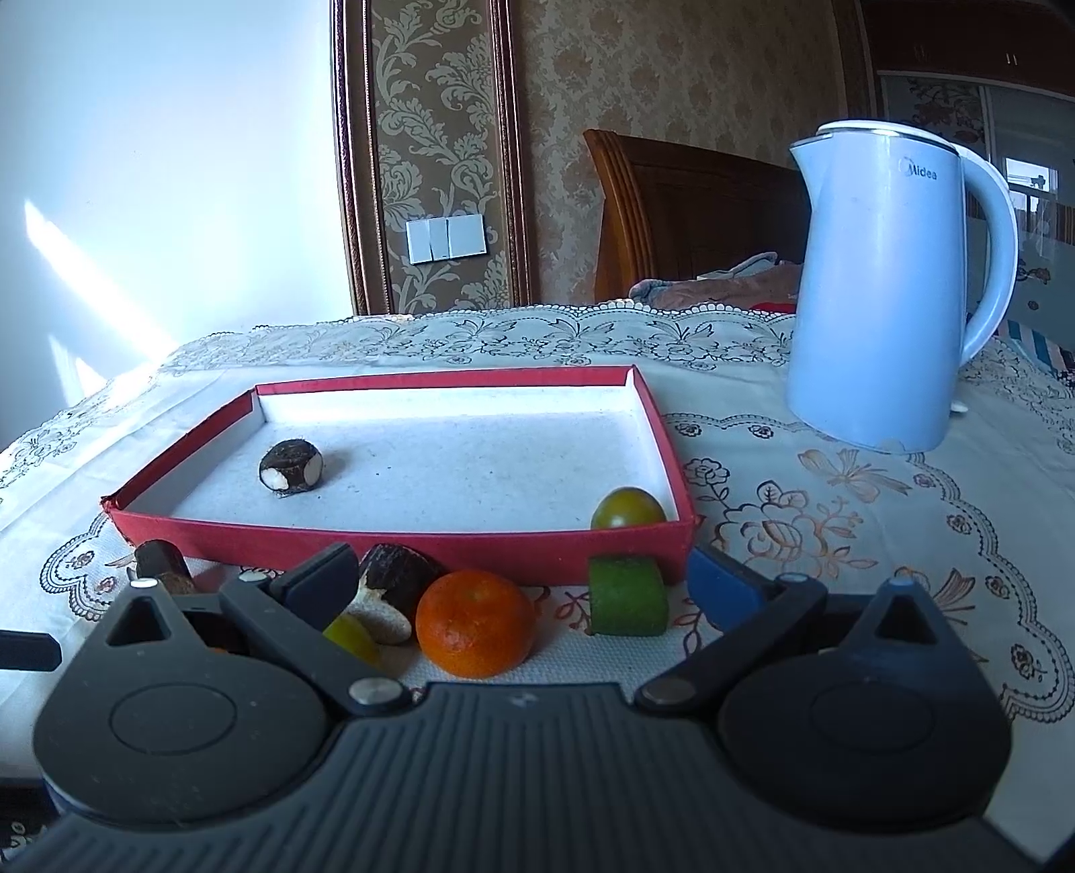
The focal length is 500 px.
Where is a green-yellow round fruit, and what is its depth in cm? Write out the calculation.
Location: (628, 508)
Edge pixels: (596, 509), (660, 505)
Size in the image = √((660 - 596)² + (509 - 505)²) = 64 px
Real size ≈ 2.9 cm
Distance = focal length × real size / size in the image = 500 × 2.9 / 64 = 22.7 cm
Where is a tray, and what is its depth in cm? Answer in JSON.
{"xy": [402, 537], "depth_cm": 20.1}
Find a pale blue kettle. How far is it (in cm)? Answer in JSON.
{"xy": [886, 288], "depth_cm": 26.3}
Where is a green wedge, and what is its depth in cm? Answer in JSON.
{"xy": [628, 593], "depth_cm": 17.6}
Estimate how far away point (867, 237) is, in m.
0.262
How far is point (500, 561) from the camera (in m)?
0.204
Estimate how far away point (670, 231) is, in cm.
123.9
